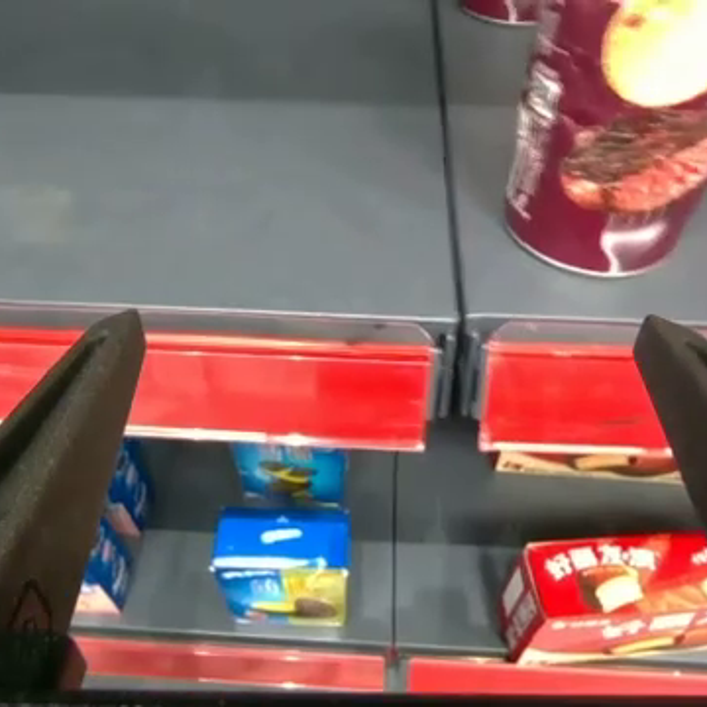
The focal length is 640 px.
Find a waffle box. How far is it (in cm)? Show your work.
Location: (611, 598)
Opposite edges: (612, 538), (625, 656)
Span in the image = sqrt((625 - 612)^2 + (656 - 538)^2) = 119 px
True span ≈ 8.5 cm
Distance from the camera = focal length * true span / span in the image = 640 * 8.5 / 119 = 45.7 cm
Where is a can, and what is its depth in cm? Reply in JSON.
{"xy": [651, 69], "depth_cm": 16.8}
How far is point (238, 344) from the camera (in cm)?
21.9
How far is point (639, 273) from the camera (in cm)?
22.4
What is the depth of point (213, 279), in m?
0.226
